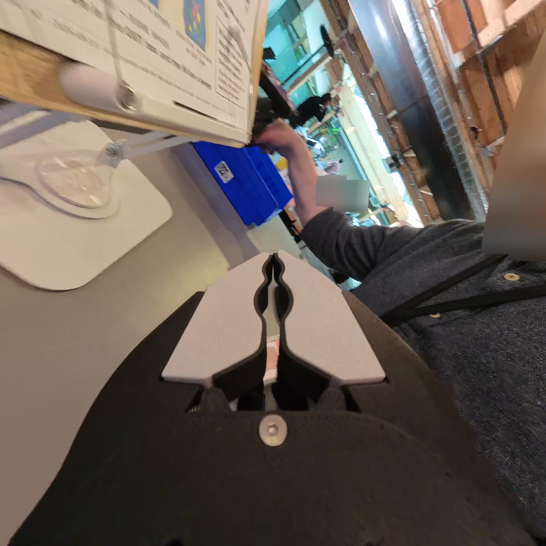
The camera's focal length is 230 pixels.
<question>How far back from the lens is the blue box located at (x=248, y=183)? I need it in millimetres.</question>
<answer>536</answer>
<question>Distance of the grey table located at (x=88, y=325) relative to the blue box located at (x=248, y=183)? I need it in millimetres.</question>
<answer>428</answer>
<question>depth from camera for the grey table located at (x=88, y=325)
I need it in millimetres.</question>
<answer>215</answer>
